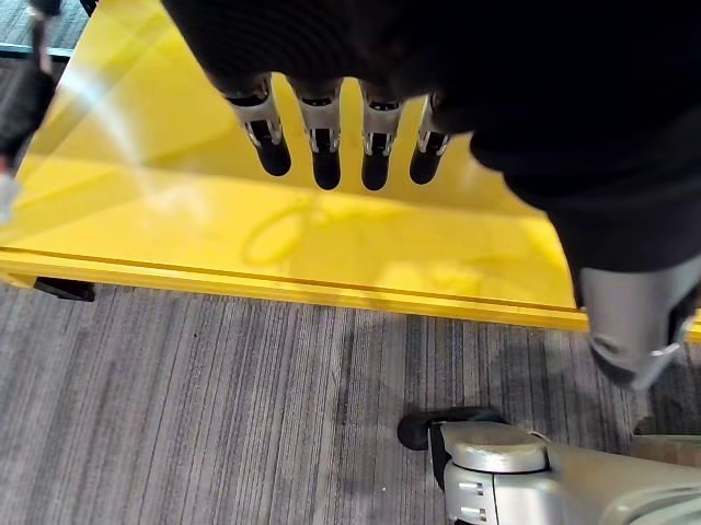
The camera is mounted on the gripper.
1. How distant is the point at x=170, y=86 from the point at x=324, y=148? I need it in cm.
Roughly 48.5 cm.
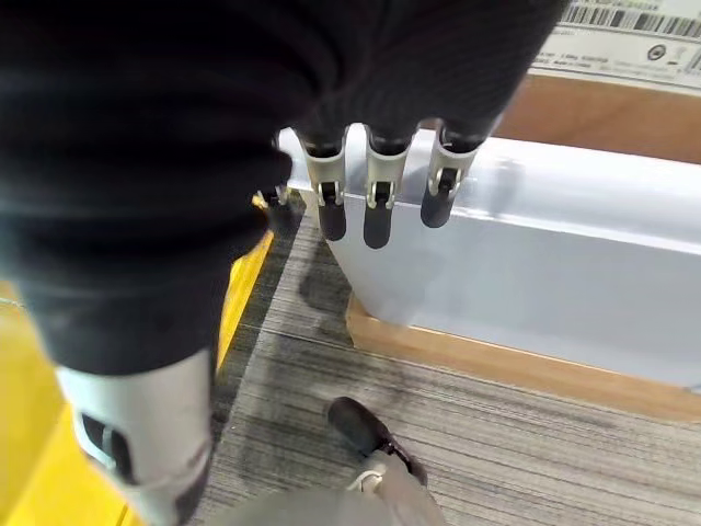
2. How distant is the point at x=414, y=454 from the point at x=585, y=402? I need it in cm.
Roughly 28.5 cm.
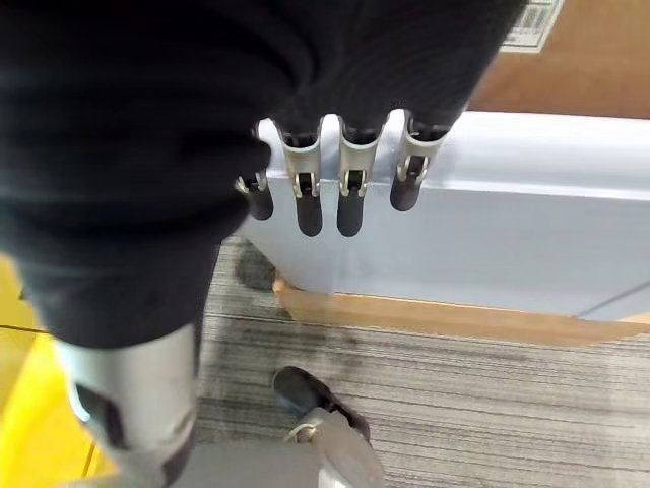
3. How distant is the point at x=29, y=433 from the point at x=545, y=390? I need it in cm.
Roughly 75.2 cm.
